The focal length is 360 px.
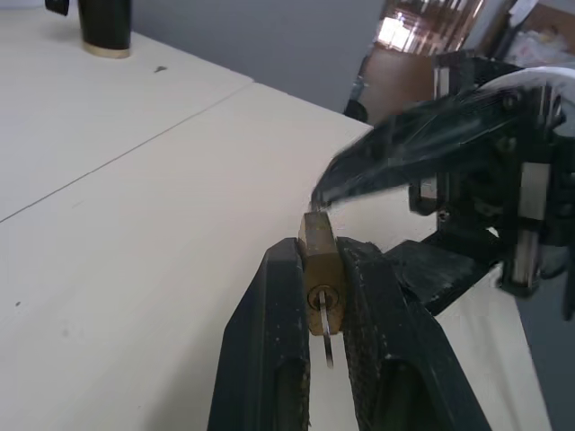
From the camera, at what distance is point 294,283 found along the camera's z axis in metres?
0.075

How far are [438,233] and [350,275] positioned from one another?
7.6cm

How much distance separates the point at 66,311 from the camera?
0.682ft

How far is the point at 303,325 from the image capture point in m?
0.064

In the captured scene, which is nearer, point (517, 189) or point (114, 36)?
point (517, 189)

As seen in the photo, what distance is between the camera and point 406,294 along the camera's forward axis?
0.072 m

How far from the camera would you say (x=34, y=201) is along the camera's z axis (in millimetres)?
270

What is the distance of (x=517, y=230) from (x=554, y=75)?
0.163 feet

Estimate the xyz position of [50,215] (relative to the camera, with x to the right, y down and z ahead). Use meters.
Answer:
(-0.177, 0.000, 0.263)

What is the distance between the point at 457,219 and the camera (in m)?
0.133

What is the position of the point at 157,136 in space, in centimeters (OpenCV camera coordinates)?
(-14.5, -9.0, 39.3)

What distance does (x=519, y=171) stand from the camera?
0.110 metres

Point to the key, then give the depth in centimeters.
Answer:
(327, 330), 8.7 centimeters

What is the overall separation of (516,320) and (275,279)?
0.308 m

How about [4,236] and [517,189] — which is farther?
[4,236]

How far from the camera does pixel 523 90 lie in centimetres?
10.9

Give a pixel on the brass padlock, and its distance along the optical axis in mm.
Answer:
(322,259), 88 mm

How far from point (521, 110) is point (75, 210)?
0.290 metres
